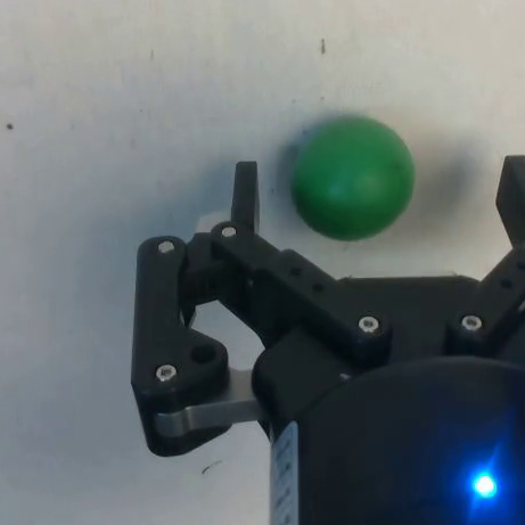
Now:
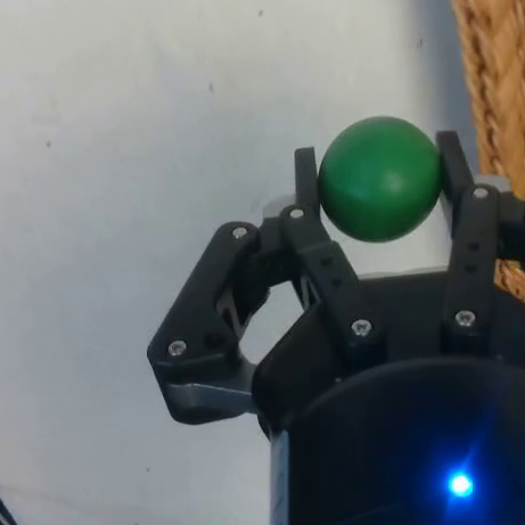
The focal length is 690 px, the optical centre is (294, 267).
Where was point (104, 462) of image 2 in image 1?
out of view
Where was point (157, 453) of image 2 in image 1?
out of view
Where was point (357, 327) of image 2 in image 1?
moved
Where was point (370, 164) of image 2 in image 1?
moved
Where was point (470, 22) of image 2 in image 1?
out of view
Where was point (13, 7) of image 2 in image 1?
out of view
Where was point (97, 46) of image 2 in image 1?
out of view
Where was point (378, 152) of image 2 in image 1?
moved
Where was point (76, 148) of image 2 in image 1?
[53, 132]
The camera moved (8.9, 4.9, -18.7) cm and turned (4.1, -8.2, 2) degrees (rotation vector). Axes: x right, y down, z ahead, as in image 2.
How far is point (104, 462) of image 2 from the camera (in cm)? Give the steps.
Same point in image 1: out of view, so can't triangulate
Estimated depth ≈ 63.3 cm
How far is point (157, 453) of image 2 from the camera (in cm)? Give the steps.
Same point in image 1: out of view, so can't triangulate
Estimated depth ≈ 62.1 cm
